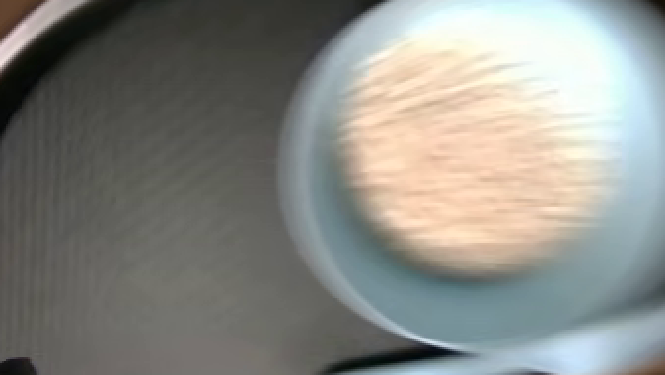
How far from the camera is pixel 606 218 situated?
0.752 ft

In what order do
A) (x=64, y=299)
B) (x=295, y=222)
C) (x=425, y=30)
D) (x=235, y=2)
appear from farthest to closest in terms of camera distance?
(x=64, y=299) → (x=295, y=222) → (x=235, y=2) → (x=425, y=30)

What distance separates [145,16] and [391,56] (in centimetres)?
9.4

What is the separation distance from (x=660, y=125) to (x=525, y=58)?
0.175ft

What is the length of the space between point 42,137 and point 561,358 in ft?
0.735

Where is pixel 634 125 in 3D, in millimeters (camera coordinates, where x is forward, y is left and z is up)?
(216, -105, 22)

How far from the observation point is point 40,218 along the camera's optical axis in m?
0.269

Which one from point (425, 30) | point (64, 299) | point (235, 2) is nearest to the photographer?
point (425, 30)

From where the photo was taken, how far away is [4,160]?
0.863 feet

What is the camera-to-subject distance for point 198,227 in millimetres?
262

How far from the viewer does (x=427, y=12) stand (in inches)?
8.18

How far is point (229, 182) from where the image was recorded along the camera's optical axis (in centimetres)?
25.5

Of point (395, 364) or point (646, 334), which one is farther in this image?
point (395, 364)

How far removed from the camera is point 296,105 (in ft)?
0.792

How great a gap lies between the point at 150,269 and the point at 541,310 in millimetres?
157

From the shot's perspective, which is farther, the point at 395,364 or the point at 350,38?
the point at 395,364

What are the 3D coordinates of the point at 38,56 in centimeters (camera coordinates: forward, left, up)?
(24.3, 11.0, 4.9)

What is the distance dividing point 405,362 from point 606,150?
0.119 m

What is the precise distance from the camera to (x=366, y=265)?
9.08 inches

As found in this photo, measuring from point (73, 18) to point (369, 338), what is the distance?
169mm

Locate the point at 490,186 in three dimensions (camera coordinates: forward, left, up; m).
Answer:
(0.227, -0.057, 0.000)

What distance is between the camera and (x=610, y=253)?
0.769ft
